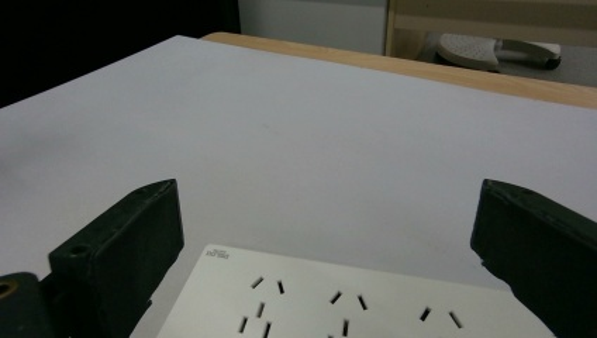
How far is pixel (148, 166) from where the picture was taken?
=> 299 millimeters
Guess how far pixel (570, 37) is from the lens.
=> 1074 millimeters
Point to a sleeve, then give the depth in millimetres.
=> I can't tell, because I don't see any sleeve.
Quick one: depth of the flat white plastic power strip @ (352, 299)?
=> 157 millimeters
